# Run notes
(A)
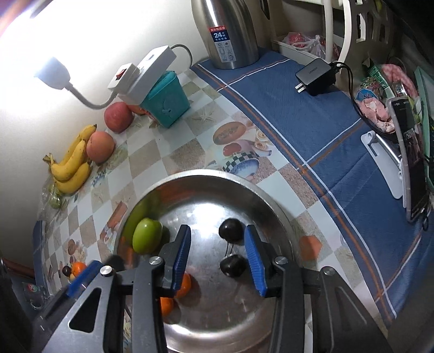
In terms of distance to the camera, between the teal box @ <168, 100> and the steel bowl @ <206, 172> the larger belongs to the teal box.
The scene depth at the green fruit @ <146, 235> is 187 mm.
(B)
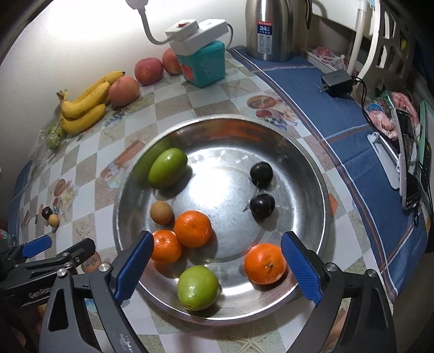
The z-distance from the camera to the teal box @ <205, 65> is 245 mm.
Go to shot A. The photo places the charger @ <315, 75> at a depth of 196 mm.
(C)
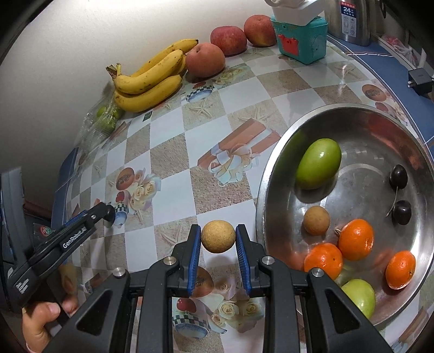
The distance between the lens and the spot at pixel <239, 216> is 170 mm.
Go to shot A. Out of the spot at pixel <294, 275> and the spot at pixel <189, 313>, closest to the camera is the spot at pixel <294, 275>.
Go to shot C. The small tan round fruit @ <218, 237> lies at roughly 106 mm from the camera.
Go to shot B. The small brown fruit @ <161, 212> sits 171 mm from the camera.
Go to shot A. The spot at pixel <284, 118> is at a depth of 227 mm.
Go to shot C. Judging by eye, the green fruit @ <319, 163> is 123 mm from the camera.
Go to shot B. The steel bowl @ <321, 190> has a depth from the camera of 147 mm.
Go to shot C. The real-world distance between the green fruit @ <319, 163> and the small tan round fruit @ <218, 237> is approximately 104 mm.
